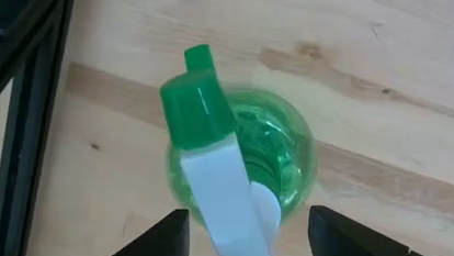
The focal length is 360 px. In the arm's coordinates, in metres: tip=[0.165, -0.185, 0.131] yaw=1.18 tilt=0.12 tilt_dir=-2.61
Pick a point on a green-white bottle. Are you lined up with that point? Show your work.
Green-white bottle: at (250, 197)
Going straight down, the gripper lands at: (246, 219)
Offset right in the picture ~ 0.001 m
Offset up in the picture ~ 0.013 m
Picture right, in the arm's axes = (cos(yaw), sin(yaw)) = (cos(1.18), sin(1.18)) = (0.381, 0.925)
Picture up, in the arm's axes = (-sin(yaw), cos(yaw)) = (-0.925, 0.381)
Move = offset right * picture right + offset up * picture up = 0.001 * (0.381, 0.925) + 0.013 * (-0.925, 0.381) = (-0.012, 0.006) m
New position = tip + move = (0.165, -0.185) + (-0.012, 0.006) = (0.153, -0.179) m
Distance to move = sqrt((-0.012)**2 + 0.006**2) = 0.013 m
Lined up (within 0.02 m)? 0.013 < 0.02, so yes
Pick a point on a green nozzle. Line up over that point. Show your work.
Green nozzle: at (200, 115)
Going straight down, the gripper lands at: (246, 219)
Offset right in the picture ~ -0.010 m
Offset up in the picture ~ 0.036 m
Picture right, in the arm's axes = (cos(yaw), sin(yaw)) = (cos(1.18), sin(1.18)) = (0.381, 0.925)
Picture up, in the arm's axes = (-sin(yaw), cos(yaw)) = (-0.925, 0.381)
Move = offset right * picture right + offset up * picture up = -0.010 * (0.381, 0.925) + 0.036 * (-0.925, 0.381) = (-0.037, 0.004) m
New position = tip + move = (0.165, -0.185) + (-0.037, 0.004) = (0.128, -0.181) m
Distance to move = sqrt((-0.037)**2 + 0.004**2) = 0.037 m
Lined up before the move (within 0.02 m)? 0.037 >= 0.02, so no
